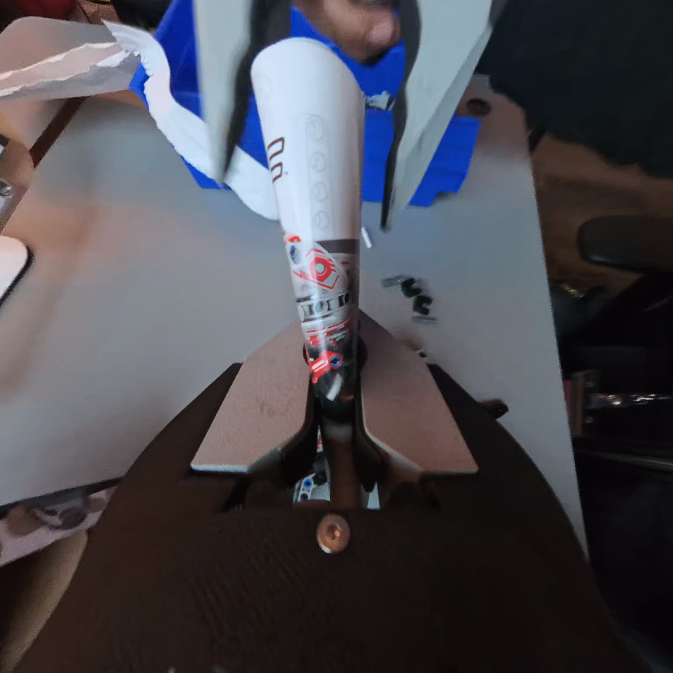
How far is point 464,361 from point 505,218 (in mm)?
185

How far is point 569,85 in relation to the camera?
0.204 meters

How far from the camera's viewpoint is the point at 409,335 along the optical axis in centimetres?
26.9

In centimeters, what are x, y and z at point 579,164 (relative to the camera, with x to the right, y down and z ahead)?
(117.1, -82.5, 135.8)

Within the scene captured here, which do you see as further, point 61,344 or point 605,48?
point 61,344

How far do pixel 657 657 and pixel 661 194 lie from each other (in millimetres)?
1889

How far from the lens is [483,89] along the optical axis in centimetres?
40.6

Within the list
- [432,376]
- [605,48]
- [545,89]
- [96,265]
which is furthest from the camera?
[96,265]

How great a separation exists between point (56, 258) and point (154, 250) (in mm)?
94

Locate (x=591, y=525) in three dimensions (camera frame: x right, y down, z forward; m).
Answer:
(0.231, 0.172, 0.256)

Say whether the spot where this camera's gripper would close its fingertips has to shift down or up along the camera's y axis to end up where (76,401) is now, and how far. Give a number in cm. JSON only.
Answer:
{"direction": "down", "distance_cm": 6.9}

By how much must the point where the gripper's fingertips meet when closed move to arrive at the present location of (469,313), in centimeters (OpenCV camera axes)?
(13.2, -0.8, 12.8)

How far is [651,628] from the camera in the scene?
21.9 centimetres

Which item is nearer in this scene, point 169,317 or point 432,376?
point 432,376

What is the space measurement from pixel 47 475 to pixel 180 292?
0.575ft

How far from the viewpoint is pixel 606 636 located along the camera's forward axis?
4.2cm

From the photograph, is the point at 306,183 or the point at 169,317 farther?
the point at 169,317

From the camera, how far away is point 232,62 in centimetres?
9.3

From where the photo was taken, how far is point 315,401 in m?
0.086

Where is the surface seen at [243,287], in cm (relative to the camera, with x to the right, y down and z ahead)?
(-9.3, -4.9, 28.0)

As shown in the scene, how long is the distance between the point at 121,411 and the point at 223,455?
22.9 cm

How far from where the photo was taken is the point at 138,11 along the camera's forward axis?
44.4 centimetres

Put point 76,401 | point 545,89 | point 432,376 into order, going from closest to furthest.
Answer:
point 432,376, point 545,89, point 76,401

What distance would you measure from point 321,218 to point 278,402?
0.051 m

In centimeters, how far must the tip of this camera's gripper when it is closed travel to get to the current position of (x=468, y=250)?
22.4

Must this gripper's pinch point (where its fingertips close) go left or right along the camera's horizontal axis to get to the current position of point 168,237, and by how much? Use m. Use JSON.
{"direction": "left", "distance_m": 0.176}

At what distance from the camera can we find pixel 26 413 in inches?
9.08
